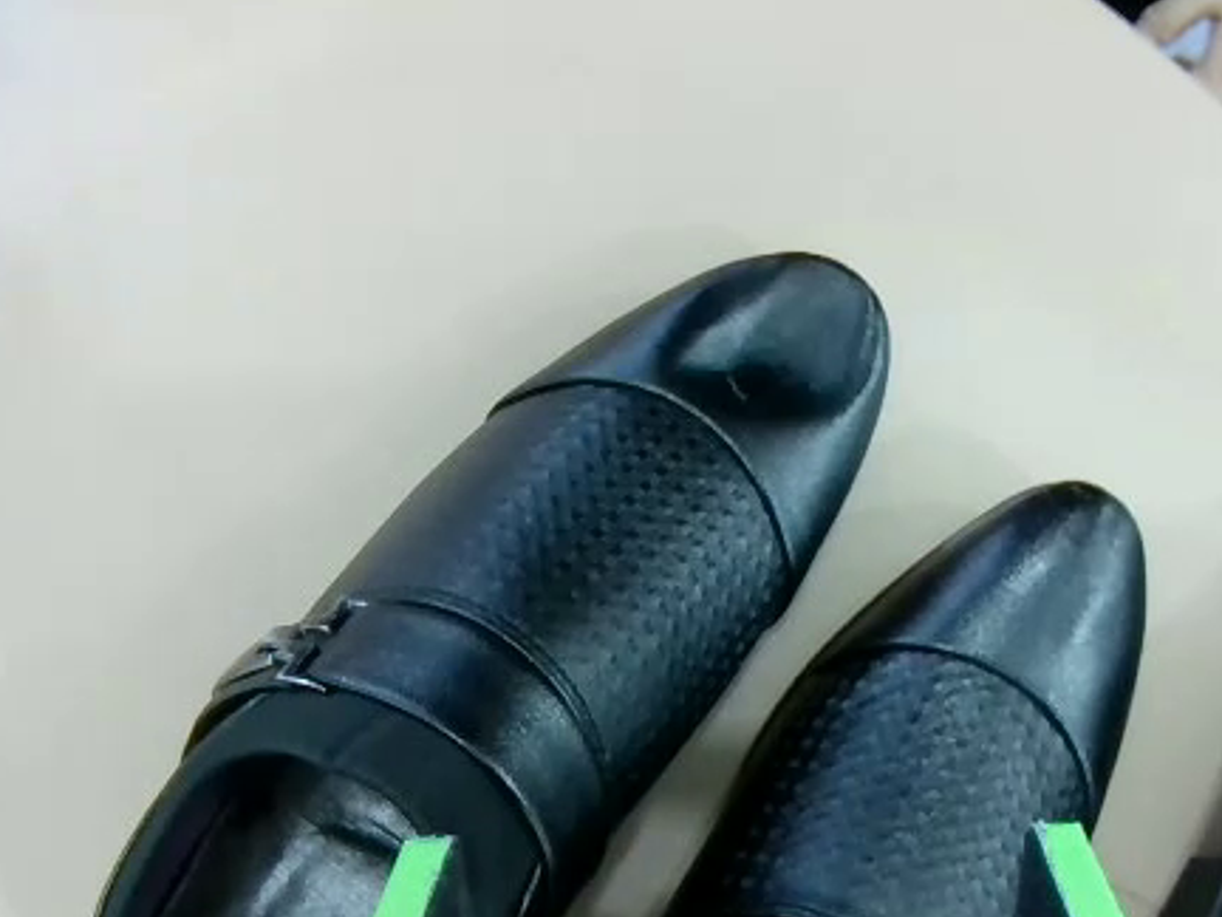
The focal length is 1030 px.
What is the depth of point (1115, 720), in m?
0.242
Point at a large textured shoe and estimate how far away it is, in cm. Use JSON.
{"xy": [550, 612], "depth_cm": 19.3}
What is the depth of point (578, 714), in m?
0.189
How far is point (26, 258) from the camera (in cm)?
24.7
